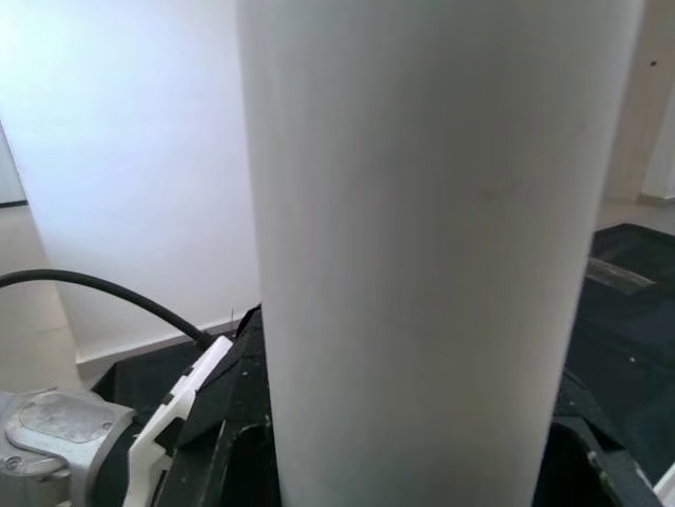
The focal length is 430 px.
<question>Give me the range from the camera to the surface at column 287, row 471. I need it in cm.</question>
<answer>6.1</answer>
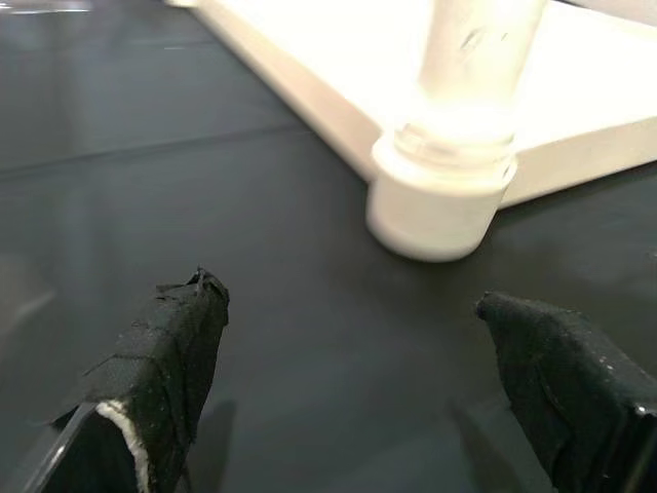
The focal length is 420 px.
<question>Give me the range from the camera to the socket at column 439, row 200. I need it in cm.</question>
<answer>16.8</answer>
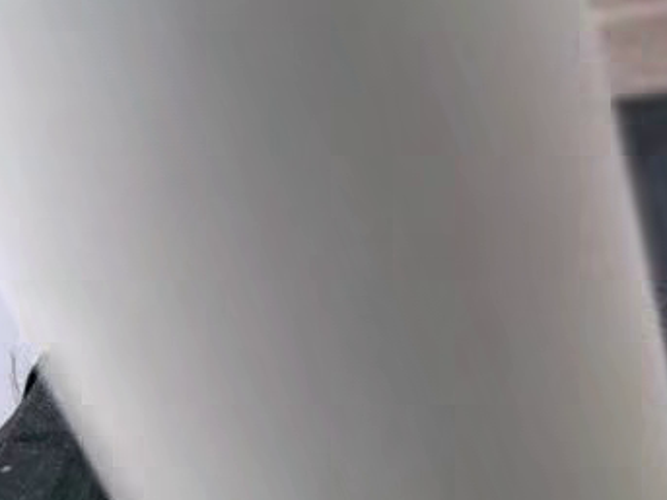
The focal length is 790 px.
<question>Give me the range from the camera to the surface at column 127, row 471. I need it in cm.</question>
<answer>6.2</answer>
